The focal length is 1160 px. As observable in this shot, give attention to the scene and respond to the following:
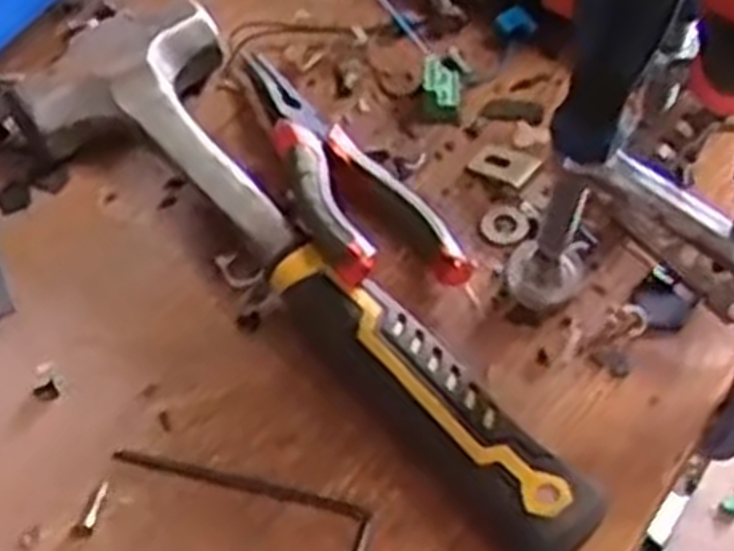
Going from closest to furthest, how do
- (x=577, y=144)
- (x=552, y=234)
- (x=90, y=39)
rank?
(x=577, y=144) → (x=552, y=234) → (x=90, y=39)

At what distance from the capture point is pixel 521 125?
50.9 cm

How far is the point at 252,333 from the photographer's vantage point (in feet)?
1.481

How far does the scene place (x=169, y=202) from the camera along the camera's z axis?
496 mm

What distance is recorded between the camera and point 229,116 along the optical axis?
52.7 centimetres

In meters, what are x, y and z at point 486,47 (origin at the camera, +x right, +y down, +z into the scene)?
(0.054, -0.103, 0.534)

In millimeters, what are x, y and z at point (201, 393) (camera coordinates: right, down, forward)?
(-62, 45, 437)

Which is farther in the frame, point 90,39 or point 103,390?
point 90,39

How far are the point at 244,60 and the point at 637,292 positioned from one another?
0.685ft

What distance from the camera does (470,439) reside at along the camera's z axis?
1.301 feet

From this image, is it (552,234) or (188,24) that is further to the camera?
(188,24)

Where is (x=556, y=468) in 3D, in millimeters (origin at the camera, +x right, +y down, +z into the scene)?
(65, 66, 390)

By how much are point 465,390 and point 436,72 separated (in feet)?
0.532

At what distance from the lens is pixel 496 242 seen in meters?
0.477

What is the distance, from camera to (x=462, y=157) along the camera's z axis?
1.646ft

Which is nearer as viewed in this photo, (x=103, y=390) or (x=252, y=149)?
(x=103, y=390)

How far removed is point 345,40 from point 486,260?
0.443ft

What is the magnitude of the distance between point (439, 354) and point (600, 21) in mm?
132

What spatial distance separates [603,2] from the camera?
1.146 feet

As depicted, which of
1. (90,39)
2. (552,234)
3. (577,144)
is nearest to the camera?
(577,144)

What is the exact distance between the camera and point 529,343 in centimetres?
45.0

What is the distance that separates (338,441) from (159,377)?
2.97 inches

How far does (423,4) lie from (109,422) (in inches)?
9.76
